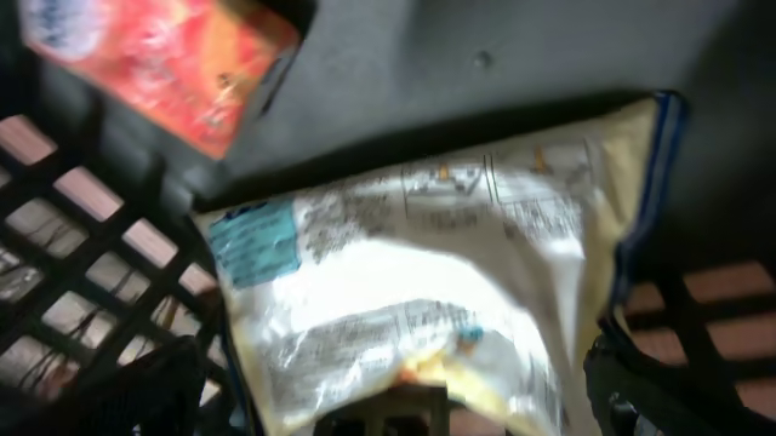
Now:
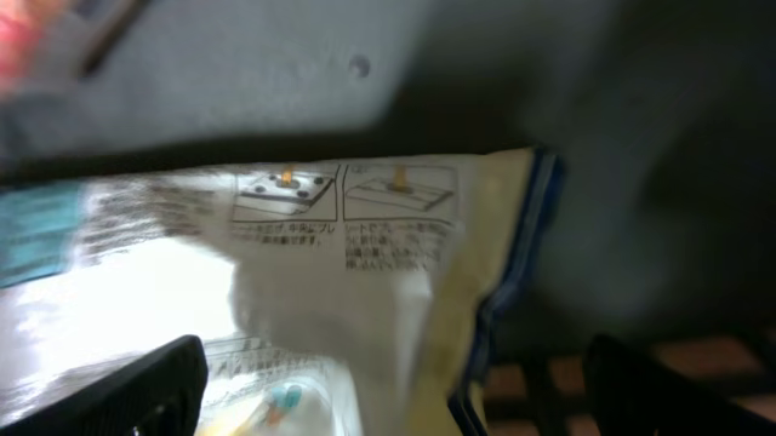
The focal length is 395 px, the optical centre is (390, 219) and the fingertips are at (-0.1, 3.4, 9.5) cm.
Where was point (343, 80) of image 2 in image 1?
[469, 74]
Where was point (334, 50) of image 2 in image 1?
[458, 51]
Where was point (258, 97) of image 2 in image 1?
[398, 102]
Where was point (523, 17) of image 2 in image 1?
out of view
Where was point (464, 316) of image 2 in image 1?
[606, 258]
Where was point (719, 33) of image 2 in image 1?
out of view
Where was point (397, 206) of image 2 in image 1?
[541, 186]
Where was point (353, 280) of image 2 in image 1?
[515, 249]
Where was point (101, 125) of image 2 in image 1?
[275, 147]
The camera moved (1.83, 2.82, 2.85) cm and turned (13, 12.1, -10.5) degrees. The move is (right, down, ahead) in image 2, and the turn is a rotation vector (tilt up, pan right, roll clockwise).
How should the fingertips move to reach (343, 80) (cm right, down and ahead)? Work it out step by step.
Match in image 1: (469, 74)
Lens distortion: small
Corrected for the turn = (469, 74) rotated by (-13, -12.1, 10.5) degrees = (398, 179)
Disparity in y = 179 - 80 = 99 px
Pixels from centre = 179 - 219 = -40 px
Depth = (focal length · move down - pixels from centre · move ahead) / disparity = (395 · 2.82 - (-40) · 2.85) / 99 = (1113.9 - (-114)) / 99 = 1227.9 / 99 = 12.4 cm
Right of the camera = (x - centre x) · depth / focal length = (343 - 390) · 12.4 / 395 = -1.5 cm
Down from the camera = (y - centre y) · depth / focal length = (80 - 219) · 12.4 / 395 = -4.4 cm
Offset = (right, down, depth) - fingertips = (-1.5, -4.4, 12.4) - (-0.1, 3.4, 9.5) = (-1.4, -7.8, 2.9) cm
Is that point where the fingertips would close? no
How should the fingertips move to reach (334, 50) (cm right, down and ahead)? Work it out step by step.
Match in image 1: (458, 51)
Lens distortion: small
Corrected for the turn = (458, 51) rotated by (-13, -12.1, 10.5) degrees = (392, 157)
Disparity in y = 157 - 50 = 107 px
Pixels from centre = 157 - 219 = -62 px
Depth = (focal length · move down - pixels from centre · move ahead) / disparity = (395 · 2.82 - (-62) · 2.85) / 107 = (1113.9 - (-176.7)) / 107 = 1290.6 / 107 = 12.1 cm
Right of the camera = (x - centre x) · depth / focal length = (334 - 390) · 12.1 / 395 = -1.7 cm
Down from the camera = (y - centre y) · depth / focal length = (50 - 219) · 12.1 / 395 = -5.2 cm
Offset = (right, down, depth) - fingertips = (-1.7, -5.2, 12.1) - (-0.1, 3.4, 9.5) = (-1.6, -8.6, 2.6) cm
Is that point where the fingertips would close? no
